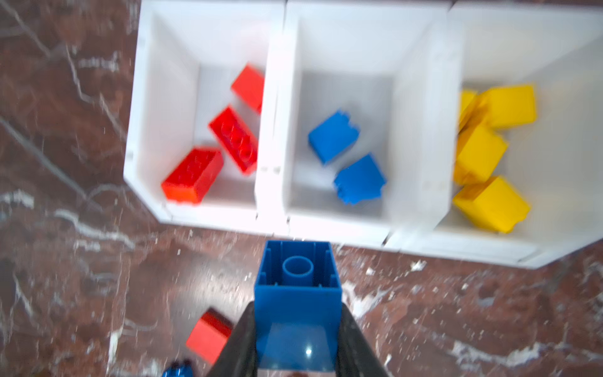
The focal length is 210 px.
For a person facing the camera, which one is on their left, the red lego brick at (187, 185) or the small yellow plastic brick at (488, 202)?
Answer:
The small yellow plastic brick.
Suppose a toy car drives from the small yellow plastic brick at (488, 202) straight to the photo's left side. Does it have to cross the middle of the photo?
Answer:
Yes.
To get the red lego brick at (187, 185) sliding toward the blue lego at (302, 318), which side of it do I hit, left or right, camera view?
Answer:
Left.
Treated as a south-up map, would the small yellow plastic brick at (488, 202) lie to the south of the blue lego at (302, 318)?
Answer:
Yes.
